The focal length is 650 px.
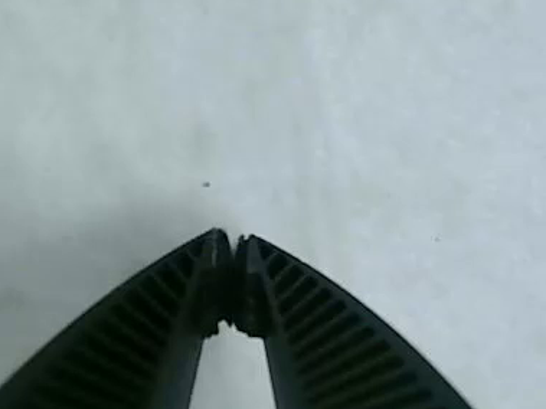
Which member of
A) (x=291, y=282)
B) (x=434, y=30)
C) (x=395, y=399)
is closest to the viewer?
(x=395, y=399)

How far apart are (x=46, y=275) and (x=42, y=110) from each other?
32 mm

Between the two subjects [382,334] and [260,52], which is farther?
[260,52]

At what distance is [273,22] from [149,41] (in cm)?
2.6

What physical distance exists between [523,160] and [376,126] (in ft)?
0.113

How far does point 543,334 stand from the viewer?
14.7cm

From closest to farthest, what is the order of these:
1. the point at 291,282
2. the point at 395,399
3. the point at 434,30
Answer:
the point at 395,399, the point at 291,282, the point at 434,30

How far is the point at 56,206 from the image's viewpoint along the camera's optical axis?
0.126 metres

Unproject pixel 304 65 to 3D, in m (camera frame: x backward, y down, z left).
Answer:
(-0.134, -0.029, -0.007)

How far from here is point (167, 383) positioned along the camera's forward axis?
9.3 cm

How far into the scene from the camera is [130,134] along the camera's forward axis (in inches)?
5.04

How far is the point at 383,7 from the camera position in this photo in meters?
0.137

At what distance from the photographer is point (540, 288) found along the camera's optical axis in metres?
0.146

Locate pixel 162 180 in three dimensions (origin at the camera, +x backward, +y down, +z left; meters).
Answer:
(-0.130, -0.005, 0.022)

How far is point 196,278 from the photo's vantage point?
0.110 m

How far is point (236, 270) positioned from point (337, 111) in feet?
0.132

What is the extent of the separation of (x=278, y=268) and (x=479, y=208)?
52 mm

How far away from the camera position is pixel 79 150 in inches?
4.97

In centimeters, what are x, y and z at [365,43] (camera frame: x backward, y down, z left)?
(-13.7, -3.4, -1.9)

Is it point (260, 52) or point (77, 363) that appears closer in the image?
point (77, 363)

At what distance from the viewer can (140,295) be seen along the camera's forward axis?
106mm

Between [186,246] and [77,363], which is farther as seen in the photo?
[186,246]
